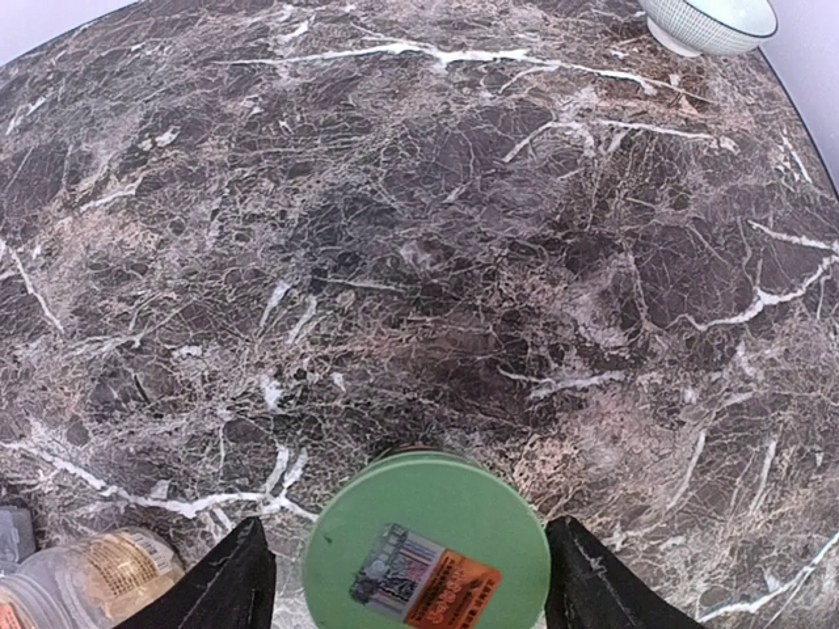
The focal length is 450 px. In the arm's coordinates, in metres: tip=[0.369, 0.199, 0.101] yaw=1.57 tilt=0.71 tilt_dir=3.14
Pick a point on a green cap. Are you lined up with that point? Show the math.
Green cap: at (426, 524)
Going straight down, the gripper lands at: (408, 543)
Error right in the picture ≈ 0.004 m
Error up in the picture ≈ 0.007 m
Picture right, in the arm's axes = (cos(yaw), sin(yaw)) = (cos(1.57), sin(1.57)) = (0.001, 1.000)
Picture up, in the arm's axes = (-sin(yaw), cos(yaw)) = (-1.000, 0.001)
Move = error right × picture right + error up × picture up = 0.004 × (0.001, 1.000) + 0.007 × (-1.000, 0.001) = (-0.007, 0.004) m
Goal = tip + move = (0.369, 0.199) + (-0.007, 0.004) = (0.362, 0.203) m
Distance to move = √((-0.007)² + 0.004²) = 0.008 m
Lined up (within 0.02 m)? 0.008 < 0.02, so yes
